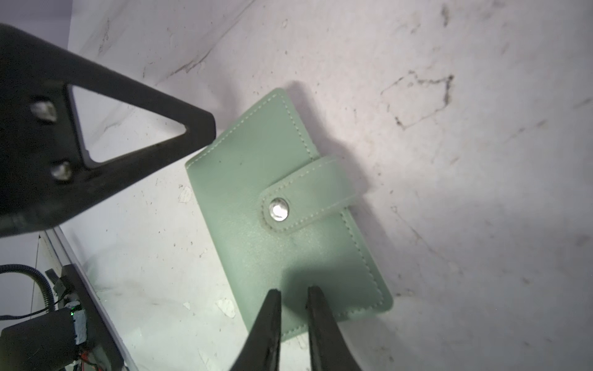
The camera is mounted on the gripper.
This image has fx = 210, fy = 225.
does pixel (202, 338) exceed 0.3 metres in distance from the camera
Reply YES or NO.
NO
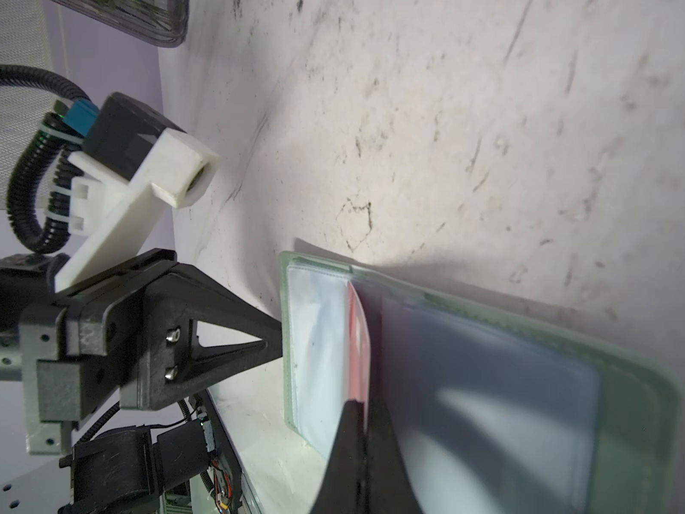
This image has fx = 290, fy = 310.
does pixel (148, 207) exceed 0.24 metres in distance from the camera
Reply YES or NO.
NO
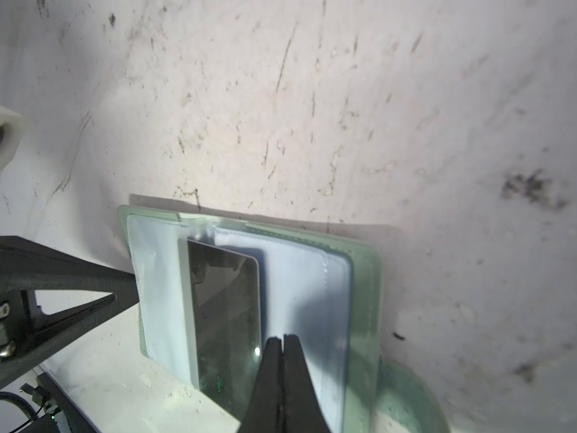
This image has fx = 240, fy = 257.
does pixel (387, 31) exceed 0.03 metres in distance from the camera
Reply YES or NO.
YES
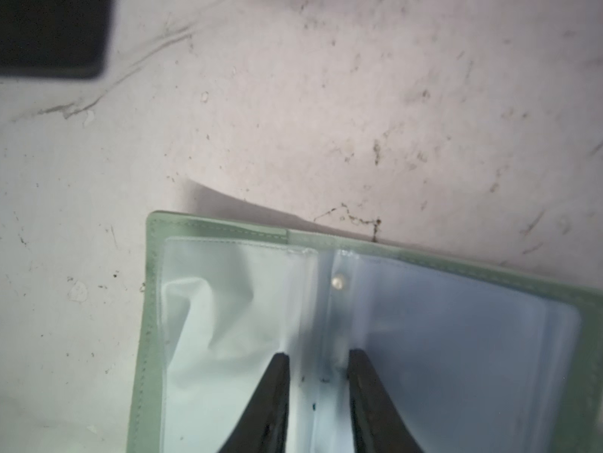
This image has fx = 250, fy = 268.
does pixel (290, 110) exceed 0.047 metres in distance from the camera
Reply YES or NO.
YES
